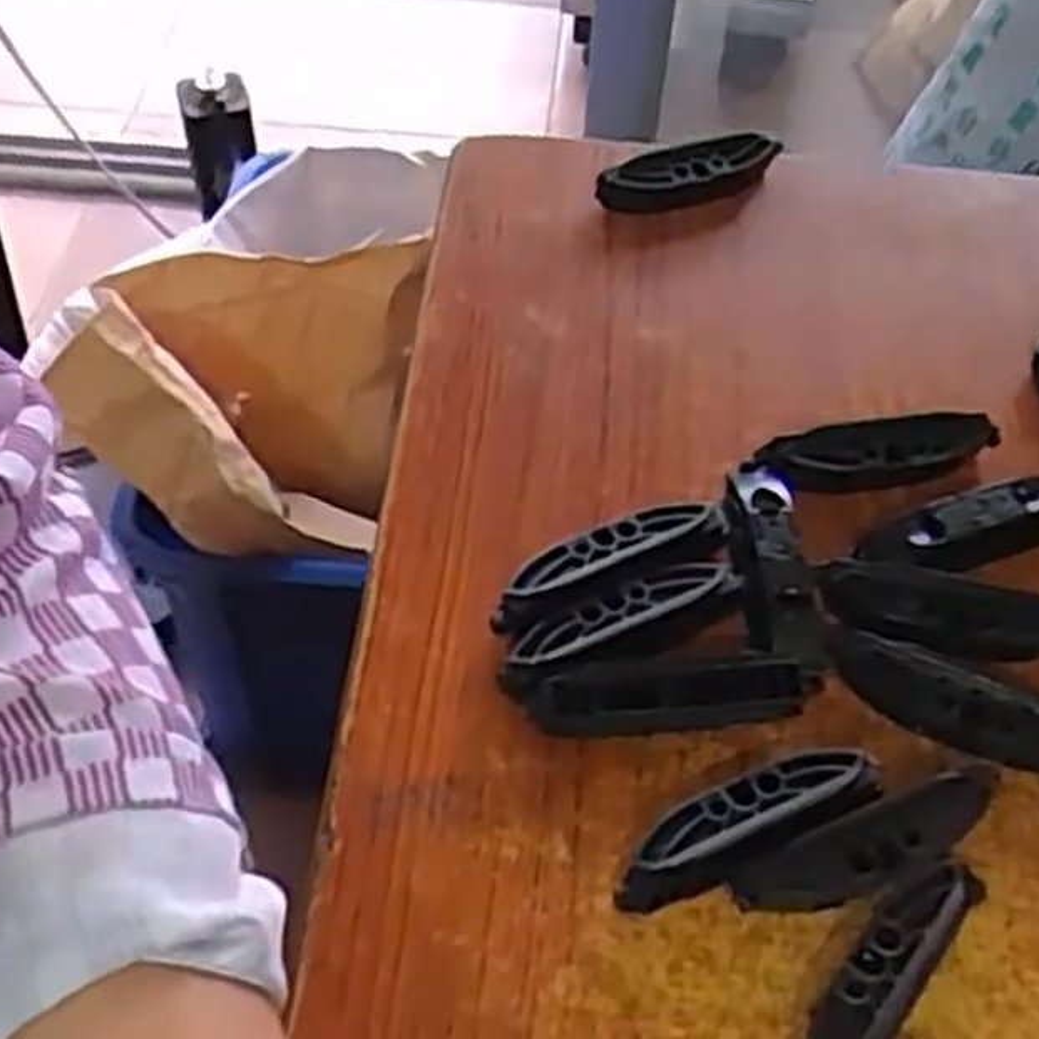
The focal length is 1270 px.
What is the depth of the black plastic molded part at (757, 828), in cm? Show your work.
Endpoints: (614, 900), (872, 759)
Actual size ≈ 8.0 cm
Size in the image = √((872 - 614)² + (900 - 759)²) = 294 px
Distance = focal length × actual size / size in the image = 1270 × 8.0 / 294 = 34.6 cm
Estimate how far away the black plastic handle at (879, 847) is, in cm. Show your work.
Endpoints: (735, 901), (998, 782)
Actual size ≈ 7.7 cm
Size in the image = √((998 - 735)² + (901 - 782)²) = 289 px
Distance = focal length × actual size / size in the image = 1270 × 7.7 / 289 = 33.8 cm
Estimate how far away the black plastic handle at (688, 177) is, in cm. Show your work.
Endpoints: (595, 189), (783, 149)
Actual size ≈ 7.8 cm
Size in the image = √((783 - 595)² + (189 - 149)²) = 192 px
Distance = focal length × actual size / size in the image = 1270 × 7.8 / 192 = 51.6 cm
